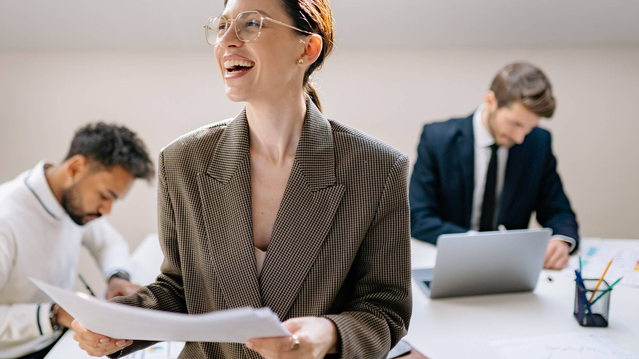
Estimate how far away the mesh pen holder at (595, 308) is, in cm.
174.2
